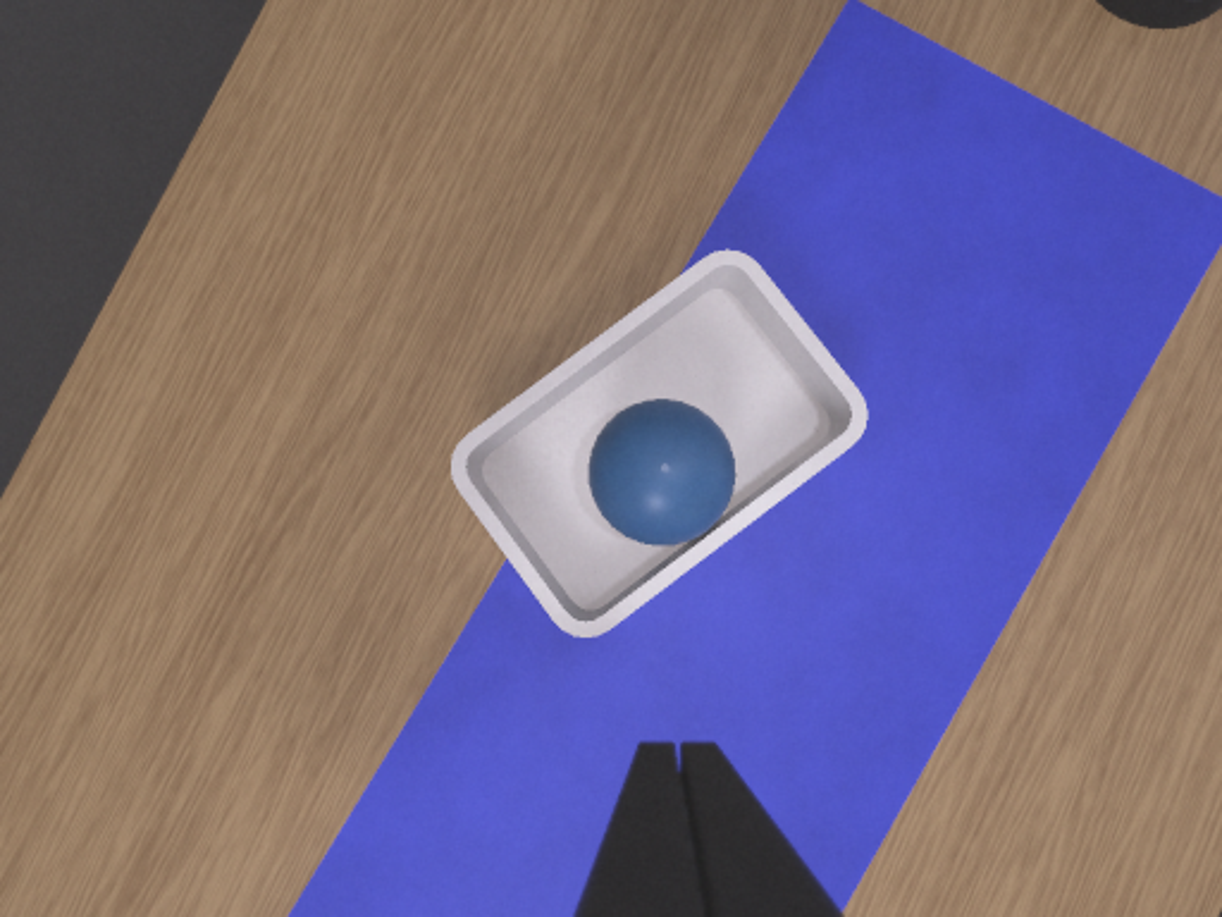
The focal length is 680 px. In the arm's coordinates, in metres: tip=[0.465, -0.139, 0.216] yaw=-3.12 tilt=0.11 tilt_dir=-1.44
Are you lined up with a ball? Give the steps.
Ball: pixel (662, 471)
Going straight down, the gripper lands at: (647, 600)
Gap right in the image ≈ 0.003 m
Gap up in the image ≈ 0.062 m
Image right, in the arm's axes = (cos(yaw), sin(yaw)) = (cos(-3.12), sin(-3.12)) = (-1.000, -0.022)
Image up, in the arm's axes = (-sin(yaw), cos(yaw)) = (0.022, -1.000)
Move = gap right × image right + gap up × image up = 0.003 × (-1.000, -0.022) + 0.062 × (0.022, -1.000) = (-0.002, -0.062) m
New position = tip + move = (0.465, -0.139) + (-0.002, -0.062) = (0.463, -0.201) m
Distance to move = √((-0.002)² + (-0.062)²) = 0.062 m
Lined up (within 0.02 m)? 0.062 ≥ 0.02, so no
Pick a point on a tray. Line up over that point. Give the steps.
Tray: pixel (683, 357)
Going straight down, the gripper lands at: (647, 600)
Gap right in the image ≈ 0.018 m
Gap up in the image ≈ 0.124 m
Image right, in the arm's axes = (cos(yaw), sin(yaw)) = (cos(-3.12), sin(-3.12)) = (-1.000, -0.022)
Image up, in the arm's axes = (-sin(yaw), cos(yaw)) = (0.022, -1.000)
Move = gap right × image right + gap up × image up = 0.018 × (-1.000, -0.022) + 0.124 × (0.022, -1.000) = (-0.015, -0.124) m
New position = tip + move = (0.465, -0.139) + (-0.015, -0.124) = (0.450, -0.263) m
Distance to move = √((-0.015)² + (-0.124)²) = 0.125 m
Lined up before moving (within 0.02 m)? 0.125 ≥ 0.02, so no
